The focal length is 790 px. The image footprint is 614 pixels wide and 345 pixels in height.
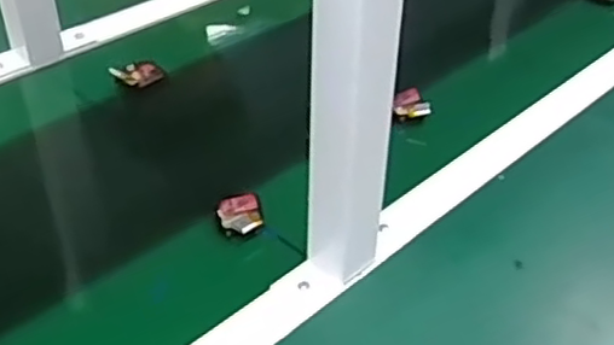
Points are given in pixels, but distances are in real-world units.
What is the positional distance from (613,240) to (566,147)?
0.311ft

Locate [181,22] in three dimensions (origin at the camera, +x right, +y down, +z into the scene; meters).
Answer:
(-0.161, -0.195, 1.047)

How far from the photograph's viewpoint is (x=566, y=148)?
67.9cm

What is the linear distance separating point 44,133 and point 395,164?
391 millimetres

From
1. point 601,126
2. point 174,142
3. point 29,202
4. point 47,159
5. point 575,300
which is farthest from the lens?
point 29,202

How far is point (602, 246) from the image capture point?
631 millimetres

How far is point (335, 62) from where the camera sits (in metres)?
0.494

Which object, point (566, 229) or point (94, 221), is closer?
point (566, 229)

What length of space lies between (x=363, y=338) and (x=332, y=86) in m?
0.194

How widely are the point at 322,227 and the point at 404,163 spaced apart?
0.715 feet

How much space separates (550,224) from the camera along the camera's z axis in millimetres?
660

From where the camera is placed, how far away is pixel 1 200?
1142 mm

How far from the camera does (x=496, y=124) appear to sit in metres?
0.750

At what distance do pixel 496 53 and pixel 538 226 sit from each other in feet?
2.776

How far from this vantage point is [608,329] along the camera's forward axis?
569 mm

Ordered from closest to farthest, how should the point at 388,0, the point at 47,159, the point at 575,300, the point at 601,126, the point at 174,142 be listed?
the point at 388,0 → the point at 575,300 → the point at 601,126 → the point at 47,159 → the point at 174,142

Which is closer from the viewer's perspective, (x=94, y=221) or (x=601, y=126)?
(x=601, y=126)

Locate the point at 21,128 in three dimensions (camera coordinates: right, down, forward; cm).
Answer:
(-30.5, -4.7, 87.4)

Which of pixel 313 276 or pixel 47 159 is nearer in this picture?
pixel 313 276

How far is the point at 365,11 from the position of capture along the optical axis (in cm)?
46.5

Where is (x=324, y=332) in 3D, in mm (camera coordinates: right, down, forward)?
(13, 116, 574)

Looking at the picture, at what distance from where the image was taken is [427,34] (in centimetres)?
195.6

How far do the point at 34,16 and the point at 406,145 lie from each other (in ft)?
1.266
